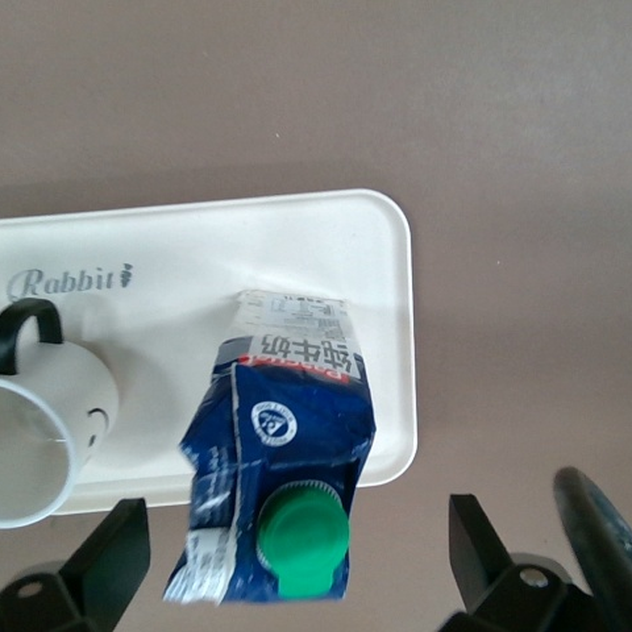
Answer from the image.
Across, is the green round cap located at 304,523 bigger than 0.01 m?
Yes.
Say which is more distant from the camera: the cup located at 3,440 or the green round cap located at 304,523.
The cup.
